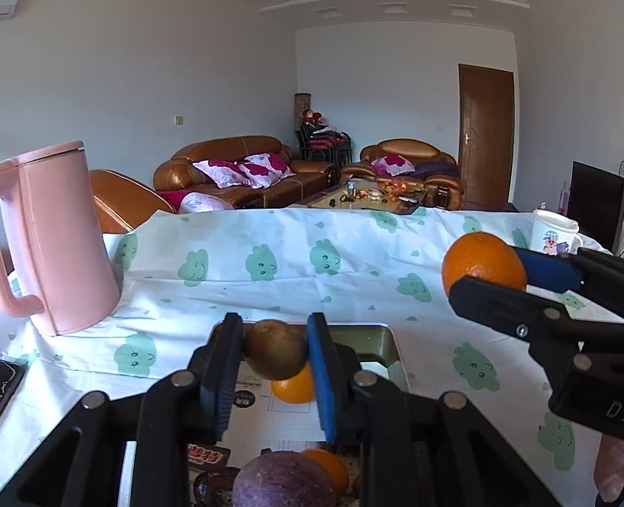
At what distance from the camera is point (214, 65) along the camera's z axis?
2770 millimetres

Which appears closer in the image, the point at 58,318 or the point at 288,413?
the point at 288,413

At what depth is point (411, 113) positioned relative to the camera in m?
3.916

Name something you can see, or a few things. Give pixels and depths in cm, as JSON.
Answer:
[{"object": "small brown kiwi", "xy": [274, 348], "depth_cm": 10.9}, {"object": "tabletop", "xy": [283, 264], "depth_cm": 42.3}, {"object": "tin box", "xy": [391, 343], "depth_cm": 22.7}, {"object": "purple passion fruit", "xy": [283, 496], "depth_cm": 9.3}]

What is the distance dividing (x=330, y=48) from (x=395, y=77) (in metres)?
1.153

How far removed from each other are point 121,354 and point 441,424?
28.3 centimetres

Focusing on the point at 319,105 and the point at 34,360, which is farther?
the point at 319,105

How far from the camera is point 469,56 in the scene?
323.0 centimetres

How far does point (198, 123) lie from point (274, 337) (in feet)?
10.663

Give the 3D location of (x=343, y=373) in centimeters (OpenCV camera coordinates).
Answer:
(1.0, 3.6, 8.4)

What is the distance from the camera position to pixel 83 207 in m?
0.263

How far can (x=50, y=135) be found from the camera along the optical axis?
55.70 inches

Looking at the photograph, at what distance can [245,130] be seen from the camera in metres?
3.483

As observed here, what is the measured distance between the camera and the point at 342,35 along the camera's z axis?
12.510 ft

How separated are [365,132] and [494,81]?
225.2 cm

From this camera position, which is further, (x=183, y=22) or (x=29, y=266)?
(x=183, y=22)

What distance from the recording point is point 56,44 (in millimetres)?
1176

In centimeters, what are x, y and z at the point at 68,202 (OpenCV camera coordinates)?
(-26.0, -5.5, 23.8)
